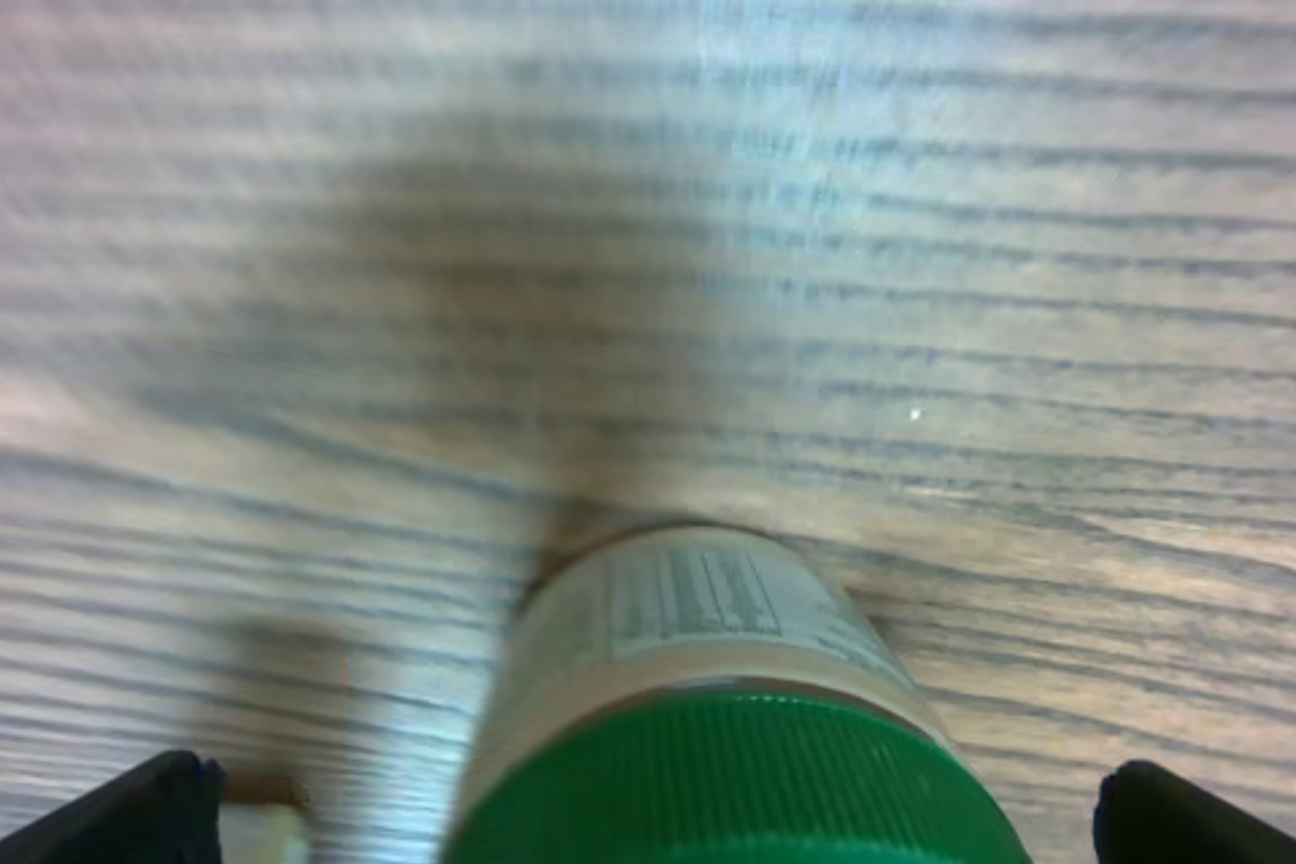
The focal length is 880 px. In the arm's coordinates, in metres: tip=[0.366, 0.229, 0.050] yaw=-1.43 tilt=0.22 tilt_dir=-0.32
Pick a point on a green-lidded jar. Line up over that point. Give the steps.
Green-lidded jar: pixel (727, 819)
Where the gripper would land: (649, 609)
Offset right in the image: about 0.002 m
Offset up in the image: about 0.015 m (measured in the arm's xy plane; from this camera angle, the point appears below the landing spot)
Image right, in the arm's axes = (cos(yaw), sin(yaw)) = (cos(-1.43), sin(-1.43)) = (0.140, -0.990)
Image up, in the arm's axes = (-sin(yaw), cos(yaw)) = (0.990, 0.140)
Move = offset right * image right + offset up * image up = 0.002 * (0.140, -0.990) + 0.015 * (0.990, 0.140) = (0.015, 0.000) m
Goal = tip + move = (0.366, 0.229) + (0.015, 0.000) = (0.381, 0.229) m
Length of the move = sqrt(0.015^2 + 0.000^2) = 0.015 m
Lined up before the move (within 0.02 m)? 0.015 < 0.02, so yes
